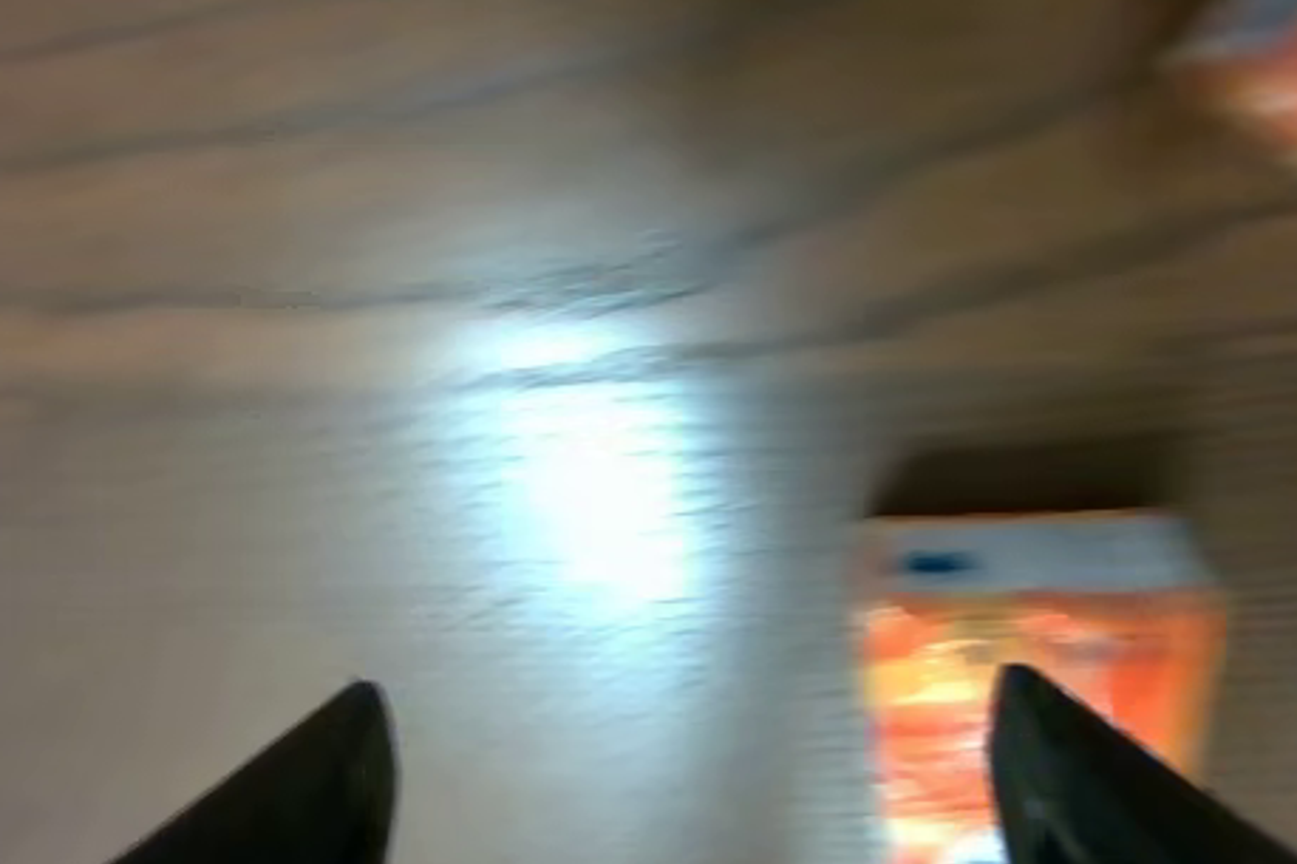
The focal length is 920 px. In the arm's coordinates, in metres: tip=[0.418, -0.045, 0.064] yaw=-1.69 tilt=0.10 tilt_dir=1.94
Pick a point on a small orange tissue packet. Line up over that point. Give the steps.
Small orange tissue packet: at (1069, 593)
Where the gripper would land: (713, 421)
Offset right in the picture: about 0.057 m
Offset up in the picture: about -0.016 m
Picture right, in the arm's axes = (cos(yaw), sin(yaw)) = (cos(-1.69), sin(-1.69)) = (-0.119, -0.993)
Picture up, in the arm's axes = (-sin(yaw), cos(yaw)) = (0.993, -0.119)
Move = offset right * picture right + offset up * picture up = 0.057 * (-0.119, -0.993) + (-0.016) * (0.993, -0.119) = (-0.023, -0.055) m
Goal = tip + move = (0.418, -0.045) + (-0.023, -0.055) = (0.395, -0.100) m
Length of the move = sqrt((-0.023)^2 + (-0.055)^2) = 0.060 m
Already lined up (within 0.02 m)? 0.060 >= 0.02, so no
